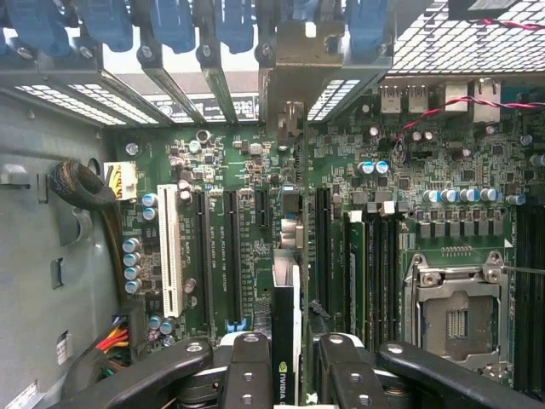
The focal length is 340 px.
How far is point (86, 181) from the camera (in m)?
0.176
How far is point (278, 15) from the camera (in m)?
0.110
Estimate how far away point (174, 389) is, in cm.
9.0
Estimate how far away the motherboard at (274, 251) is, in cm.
23.5
